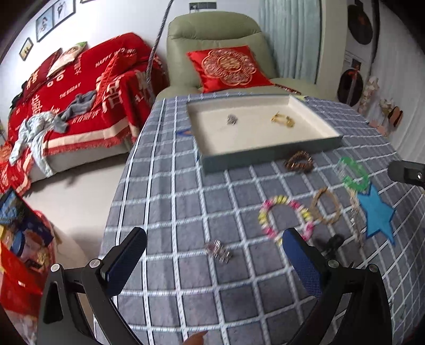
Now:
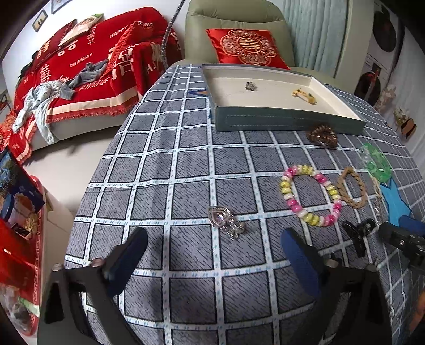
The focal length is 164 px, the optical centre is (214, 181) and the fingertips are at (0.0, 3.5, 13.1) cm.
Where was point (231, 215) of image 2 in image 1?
[221, 245]
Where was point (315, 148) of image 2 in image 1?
[291, 175]
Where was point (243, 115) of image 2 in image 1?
[224, 159]
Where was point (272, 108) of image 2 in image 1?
[249, 149]
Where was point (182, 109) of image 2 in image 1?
[173, 153]
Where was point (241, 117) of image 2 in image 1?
[223, 161]
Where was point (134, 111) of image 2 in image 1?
[132, 157]
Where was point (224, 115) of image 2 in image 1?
[208, 162]
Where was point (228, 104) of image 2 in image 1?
[211, 149]
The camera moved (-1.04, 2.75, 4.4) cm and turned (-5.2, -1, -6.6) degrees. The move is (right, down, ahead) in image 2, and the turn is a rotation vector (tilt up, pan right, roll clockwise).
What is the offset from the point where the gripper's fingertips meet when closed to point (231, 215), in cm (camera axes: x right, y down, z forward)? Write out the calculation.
In image 1: (221, 245)
Lens distortion: small
Corrected for the turn = (221, 245) rotated by (5.2, 1, 6.6) degrees = (217, 229)
Shift in x = 217 − 231 = -14 px
Pixels from centre = 217 − 214 = 3 px
Depth = (focal length × move right − pixels from centre × move ahead) ÷ shift = (164 × (-1.04) − 3 × 4.4) ÷ (-14) = (-170.56 − 13.2) ÷ (-14) = -183.76 ÷ (-14) = 13.1 cm
Right of the camera = (x − centre x) × depth ÷ focal length = (231 − 214) × 13.1 ÷ 164 = 1.4 cm
Down from the camera = (y − centre y) × depth ÷ focal length = (215 − 181) × 13.1 ÷ 164 = 2.7 cm
Offset = (right, down, depth) − fingertips = (1.4, 2.7, 13.1) − (0.0, 3.5, 13.1) = (1.4, -0.8, 0.0) cm
Is that point where the fingertips would close? yes
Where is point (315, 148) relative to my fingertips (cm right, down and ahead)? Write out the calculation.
In image 1: (291, 175)
Lens distortion: too large to triangulate
Estimated depth ≈ 18.4 cm
Right of the camera ≈ 13.4 cm
Down from the camera ≈ -4.4 cm
Offset = (right, down, depth) − fingertips = (13.4, -4.4, 18.4) − (0.0, 3.5, 13.1) = (13.4, -7.9, 5.3) cm
Is that point where the fingertips would close? no
